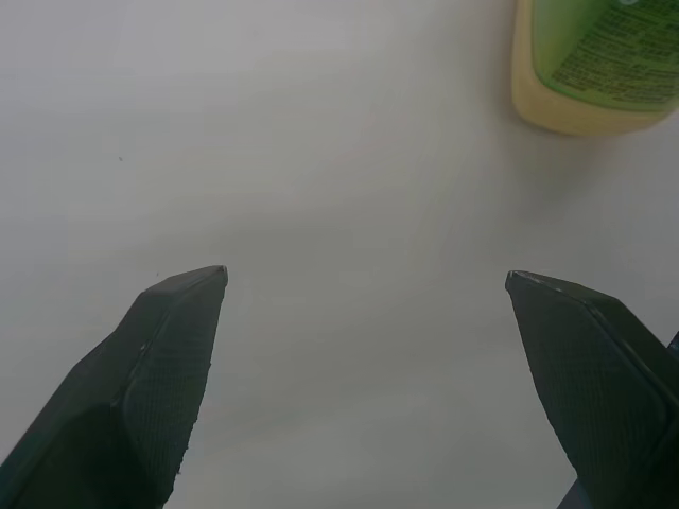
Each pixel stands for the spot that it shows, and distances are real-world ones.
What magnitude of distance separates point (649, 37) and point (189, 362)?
0.139 m

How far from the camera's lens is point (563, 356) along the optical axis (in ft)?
0.250

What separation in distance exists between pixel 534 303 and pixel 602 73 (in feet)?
0.281

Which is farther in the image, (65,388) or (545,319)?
(545,319)

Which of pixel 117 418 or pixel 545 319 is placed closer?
pixel 117 418

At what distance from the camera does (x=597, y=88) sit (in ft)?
0.435

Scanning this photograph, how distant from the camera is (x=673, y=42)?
0.110 metres

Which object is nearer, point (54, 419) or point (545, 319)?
point (54, 419)

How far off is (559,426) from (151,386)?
0.233 ft

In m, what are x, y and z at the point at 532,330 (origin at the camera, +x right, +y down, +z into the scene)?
(0.042, 0.016, 0.089)

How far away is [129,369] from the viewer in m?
0.059

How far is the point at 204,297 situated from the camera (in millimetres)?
86

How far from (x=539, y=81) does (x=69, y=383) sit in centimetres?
16.3

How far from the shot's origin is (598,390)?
6.7 centimetres

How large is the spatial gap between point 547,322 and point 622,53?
88 millimetres

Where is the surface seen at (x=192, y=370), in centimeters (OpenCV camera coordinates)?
(-2.7, 2.1, 7.8)

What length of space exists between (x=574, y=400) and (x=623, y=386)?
0.038 feet

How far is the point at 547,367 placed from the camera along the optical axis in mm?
81

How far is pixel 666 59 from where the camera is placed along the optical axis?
0.115 meters

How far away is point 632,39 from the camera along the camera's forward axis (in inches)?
4.42

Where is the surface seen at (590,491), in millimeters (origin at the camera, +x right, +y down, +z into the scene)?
(41, 38, 67)
